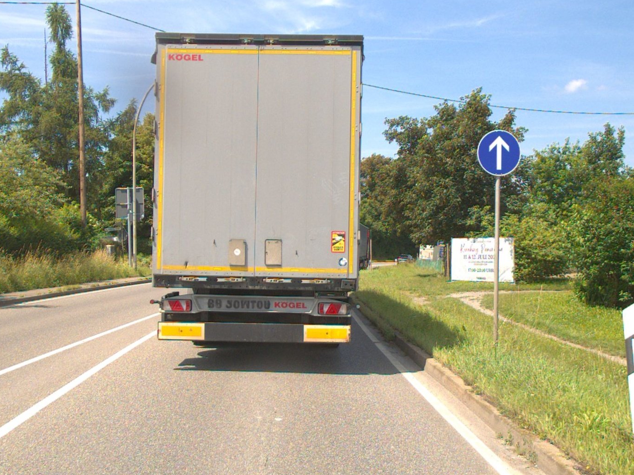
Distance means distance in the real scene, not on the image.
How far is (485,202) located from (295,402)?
2967 centimetres

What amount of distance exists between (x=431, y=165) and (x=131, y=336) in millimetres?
25212

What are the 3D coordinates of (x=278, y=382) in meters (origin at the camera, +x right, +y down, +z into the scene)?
(-0.45, 1.60, 8.60)

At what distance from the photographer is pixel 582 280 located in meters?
22.3

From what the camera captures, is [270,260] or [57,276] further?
[57,276]

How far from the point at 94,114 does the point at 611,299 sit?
30729 mm

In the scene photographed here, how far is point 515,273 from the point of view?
30.3 m

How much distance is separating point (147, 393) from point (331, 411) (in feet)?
6.63

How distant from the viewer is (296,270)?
9017mm

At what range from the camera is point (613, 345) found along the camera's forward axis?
13910 millimetres

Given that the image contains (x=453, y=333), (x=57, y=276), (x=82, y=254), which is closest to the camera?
(x=453, y=333)

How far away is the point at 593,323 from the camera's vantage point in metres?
16.8

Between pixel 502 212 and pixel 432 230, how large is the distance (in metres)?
3.30

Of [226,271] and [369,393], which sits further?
[226,271]

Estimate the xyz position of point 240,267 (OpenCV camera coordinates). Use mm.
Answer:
(-929, 353, 8989)

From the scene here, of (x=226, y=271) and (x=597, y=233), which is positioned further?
(x=597, y=233)

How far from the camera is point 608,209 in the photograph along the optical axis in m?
19.5

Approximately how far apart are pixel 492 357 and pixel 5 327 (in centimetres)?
926

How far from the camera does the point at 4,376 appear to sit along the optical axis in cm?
858

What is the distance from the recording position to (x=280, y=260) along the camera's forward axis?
9267 millimetres

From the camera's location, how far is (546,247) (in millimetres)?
30013

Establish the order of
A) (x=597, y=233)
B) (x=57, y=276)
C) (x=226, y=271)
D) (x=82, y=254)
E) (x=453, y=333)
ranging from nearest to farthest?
(x=226, y=271) < (x=453, y=333) < (x=597, y=233) < (x=57, y=276) < (x=82, y=254)

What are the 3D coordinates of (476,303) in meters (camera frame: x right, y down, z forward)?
(4.90, 1.95, 23.27)
